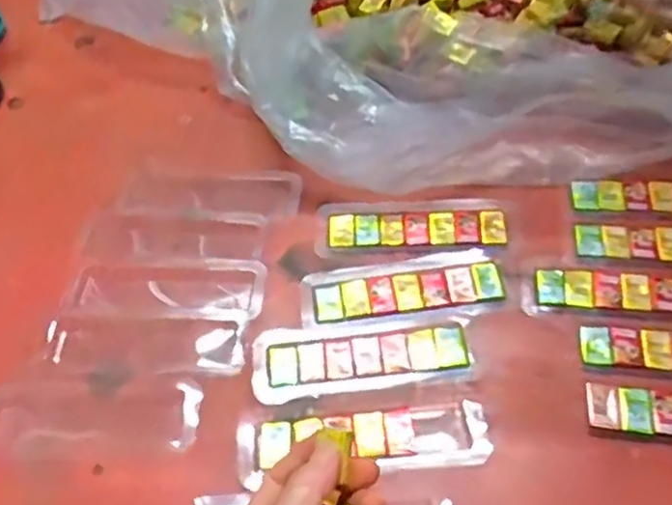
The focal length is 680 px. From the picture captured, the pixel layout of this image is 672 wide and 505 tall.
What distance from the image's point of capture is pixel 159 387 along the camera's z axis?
0.425 meters

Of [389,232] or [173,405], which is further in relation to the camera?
[389,232]

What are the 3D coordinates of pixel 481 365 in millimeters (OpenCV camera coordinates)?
(88, 68, 418)

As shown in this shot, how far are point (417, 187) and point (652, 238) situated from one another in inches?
6.16

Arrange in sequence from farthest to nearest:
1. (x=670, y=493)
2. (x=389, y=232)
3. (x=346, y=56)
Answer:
(x=346, y=56)
(x=389, y=232)
(x=670, y=493)

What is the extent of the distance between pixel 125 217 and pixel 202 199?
2.31 inches

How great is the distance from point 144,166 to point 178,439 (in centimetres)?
23.1

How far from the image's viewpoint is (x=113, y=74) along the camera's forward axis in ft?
2.000

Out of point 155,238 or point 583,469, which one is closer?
point 583,469

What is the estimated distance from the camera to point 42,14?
649 mm

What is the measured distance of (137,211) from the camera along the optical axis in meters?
0.509

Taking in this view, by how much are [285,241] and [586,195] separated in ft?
0.697

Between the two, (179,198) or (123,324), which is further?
(179,198)

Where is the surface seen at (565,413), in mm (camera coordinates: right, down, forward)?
(131, 92, 397)

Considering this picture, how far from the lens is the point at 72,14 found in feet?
2.064

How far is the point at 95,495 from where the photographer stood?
393mm

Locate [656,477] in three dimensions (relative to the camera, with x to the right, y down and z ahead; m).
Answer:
(0.172, 0.121, 0.376)

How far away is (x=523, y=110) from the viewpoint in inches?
19.74

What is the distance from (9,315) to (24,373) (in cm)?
5.0

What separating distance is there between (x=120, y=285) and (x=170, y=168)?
0.112 m

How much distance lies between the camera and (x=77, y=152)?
0.548 m

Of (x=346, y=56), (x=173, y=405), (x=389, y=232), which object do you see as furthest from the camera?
(x=346, y=56)

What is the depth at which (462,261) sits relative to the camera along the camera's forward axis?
455 mm
